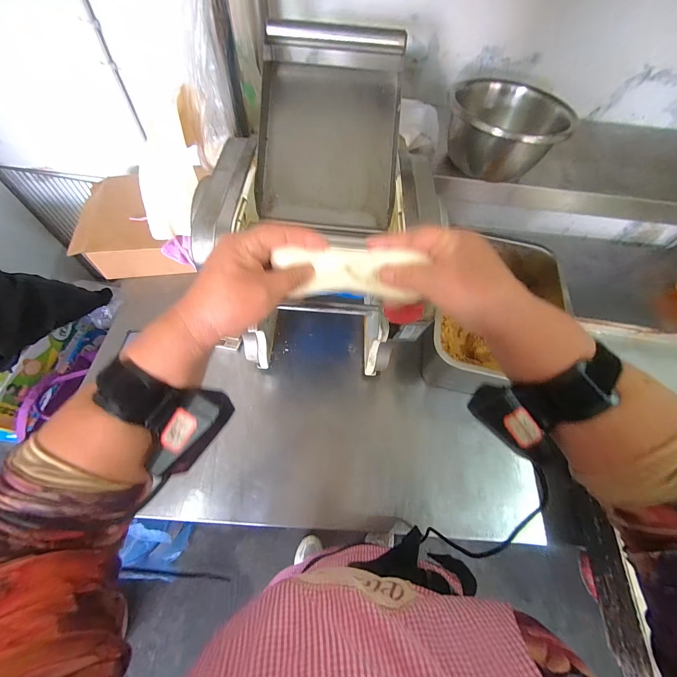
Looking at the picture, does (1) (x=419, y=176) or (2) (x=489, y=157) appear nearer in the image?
(1) (x=419, y=176)

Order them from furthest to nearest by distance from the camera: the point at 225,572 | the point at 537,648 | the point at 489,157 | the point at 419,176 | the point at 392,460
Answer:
the point at 225,572 → the point at 392,460 → the point at 489,157 → the point at 419,176 → the point at 537,648

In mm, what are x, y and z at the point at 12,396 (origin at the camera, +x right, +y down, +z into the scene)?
(-788, 141, 712)

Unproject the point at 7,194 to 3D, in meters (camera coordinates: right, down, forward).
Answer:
(-0.993, -0.432, 0.883)

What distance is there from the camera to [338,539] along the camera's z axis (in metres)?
1.125

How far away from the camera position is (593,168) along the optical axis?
1.798 feet

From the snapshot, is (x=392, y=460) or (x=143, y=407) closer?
(x=143, y=407)

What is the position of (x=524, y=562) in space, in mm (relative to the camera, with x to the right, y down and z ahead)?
(712, 859, 1128)

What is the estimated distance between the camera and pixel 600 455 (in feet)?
0.716

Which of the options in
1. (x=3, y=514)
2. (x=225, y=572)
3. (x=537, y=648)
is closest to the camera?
(x=3, y=514)

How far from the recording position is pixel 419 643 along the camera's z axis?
21.5cm

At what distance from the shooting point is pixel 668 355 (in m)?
0.639

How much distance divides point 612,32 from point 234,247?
79.6 cm

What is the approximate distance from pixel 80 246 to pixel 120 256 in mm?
74

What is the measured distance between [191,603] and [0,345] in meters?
1.063

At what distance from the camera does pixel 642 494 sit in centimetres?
20.0

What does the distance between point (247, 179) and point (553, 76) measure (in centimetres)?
69.2

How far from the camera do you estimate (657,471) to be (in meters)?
0.190

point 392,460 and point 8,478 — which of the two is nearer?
point 8,478

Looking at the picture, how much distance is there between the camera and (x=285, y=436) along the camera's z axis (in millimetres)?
585

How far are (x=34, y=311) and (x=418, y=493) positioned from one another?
984 millimetres

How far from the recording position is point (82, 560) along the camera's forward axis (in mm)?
208

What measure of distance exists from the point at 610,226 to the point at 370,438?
3.185 feet
